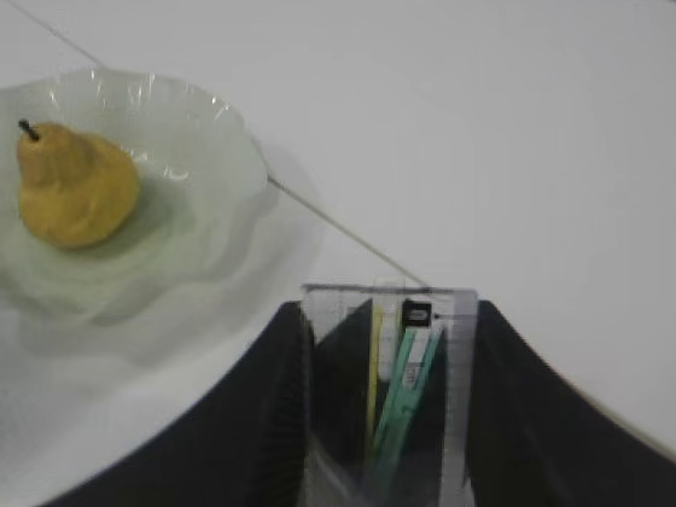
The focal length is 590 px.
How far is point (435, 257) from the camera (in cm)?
43.1
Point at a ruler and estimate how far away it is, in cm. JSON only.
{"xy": [389, 386], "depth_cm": 10.8}
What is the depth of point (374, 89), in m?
0.570
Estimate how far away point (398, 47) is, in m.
0.629
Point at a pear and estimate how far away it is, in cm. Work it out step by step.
Location: (71, 184)
Edges: (77, 132), (81, 248)
Apparent size = sqrt((81 - 77)^2 + (248 - 132)^2) = 116 px
Real size: about 7.4 cm
Distance from the camera = focal length * real size / apparent size = 590 * 7.4 / 116 = 37.6 cm
